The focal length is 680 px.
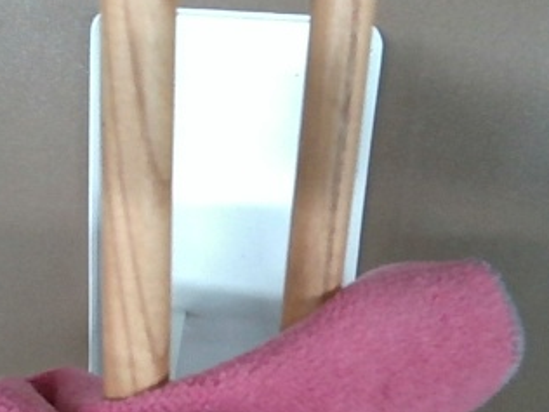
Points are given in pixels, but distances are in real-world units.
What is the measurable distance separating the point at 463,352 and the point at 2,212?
0.19 meters

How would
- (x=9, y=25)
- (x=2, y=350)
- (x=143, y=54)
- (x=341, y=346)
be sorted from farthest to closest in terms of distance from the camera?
(x=2, y=350) > (x=9, y=25) > (x=341, y=346) > (x=143, y=54)

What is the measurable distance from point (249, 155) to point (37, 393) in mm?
140

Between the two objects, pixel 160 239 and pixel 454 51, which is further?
pixel 454 51

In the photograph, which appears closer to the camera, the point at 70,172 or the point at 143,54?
the point at 143,54

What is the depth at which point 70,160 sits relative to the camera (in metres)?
0.26

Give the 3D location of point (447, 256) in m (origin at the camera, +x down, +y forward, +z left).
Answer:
(0.021, 0.279, -0.070)

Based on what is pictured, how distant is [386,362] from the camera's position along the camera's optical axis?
0.541 feet

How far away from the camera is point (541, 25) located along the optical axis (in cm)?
26.4

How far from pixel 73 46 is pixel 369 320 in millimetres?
160

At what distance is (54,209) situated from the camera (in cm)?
26.7

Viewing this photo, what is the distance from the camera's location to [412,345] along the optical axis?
0.17 m

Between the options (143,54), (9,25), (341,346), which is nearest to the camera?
(143,54)

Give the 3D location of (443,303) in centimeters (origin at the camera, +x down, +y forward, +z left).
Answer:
(2.5, 17.5, -4.3)

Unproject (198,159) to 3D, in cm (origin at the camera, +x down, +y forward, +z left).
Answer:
(-1.8, 26.3, 3.0)

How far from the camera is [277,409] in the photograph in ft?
0.49

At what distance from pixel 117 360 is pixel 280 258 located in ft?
0.45

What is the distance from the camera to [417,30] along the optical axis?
262 millimetres

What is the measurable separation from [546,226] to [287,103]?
11.6cm

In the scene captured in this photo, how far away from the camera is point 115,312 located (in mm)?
142

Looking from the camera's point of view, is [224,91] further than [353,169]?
Yes

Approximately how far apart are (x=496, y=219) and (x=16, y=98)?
7.68 inches

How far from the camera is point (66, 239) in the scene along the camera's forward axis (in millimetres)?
269
